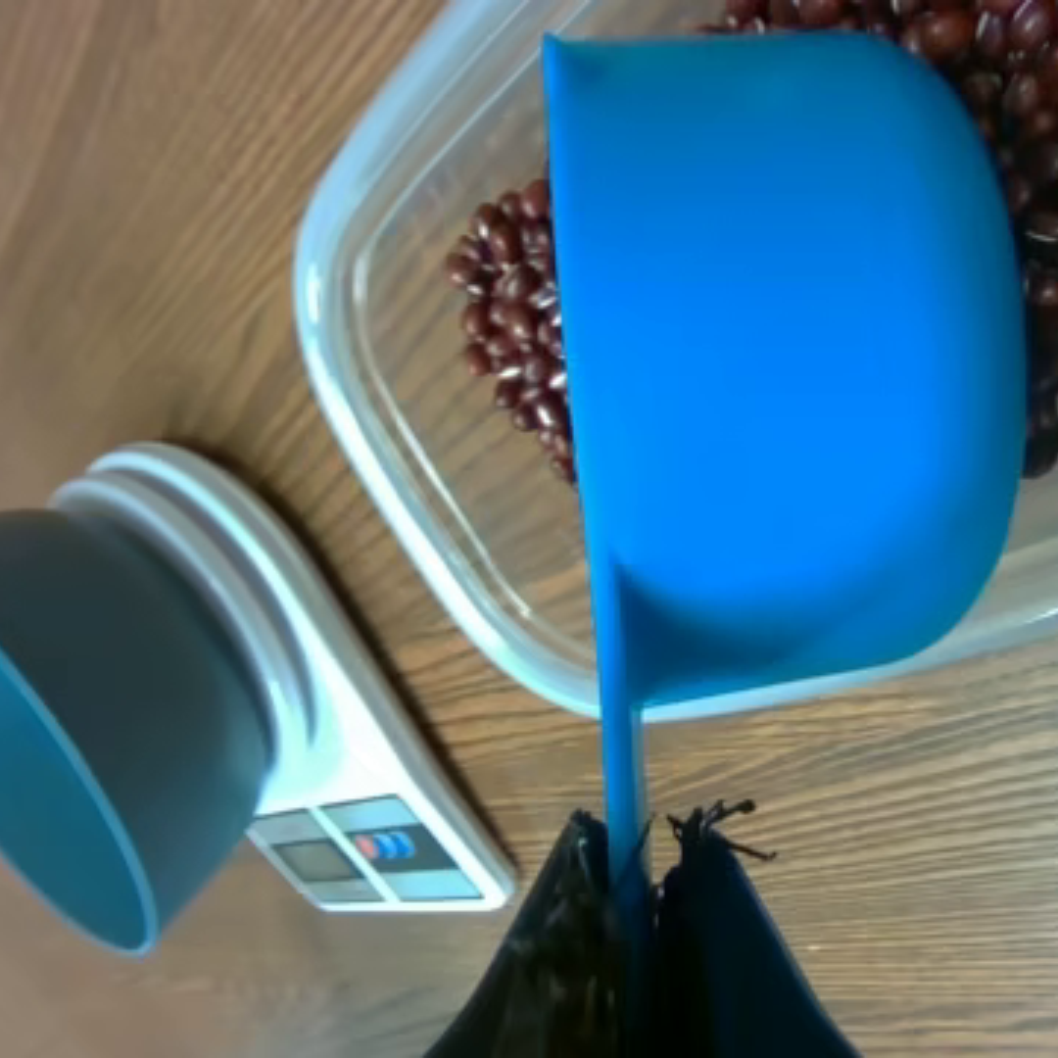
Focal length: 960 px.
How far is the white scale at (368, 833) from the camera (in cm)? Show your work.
Actual span ≈ 21.7 cm
Opposite edges: (118, 451), (417, 908)
Apparent span = √((417 - 118)² + (908 - 451)²) = 546 px
Distance = focal length · actual span / apparent span = 960 · 21.7 / 546 = 38.2 cm
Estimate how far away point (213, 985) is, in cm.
65.1
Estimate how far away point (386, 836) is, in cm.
37.3
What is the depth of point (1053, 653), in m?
0.21
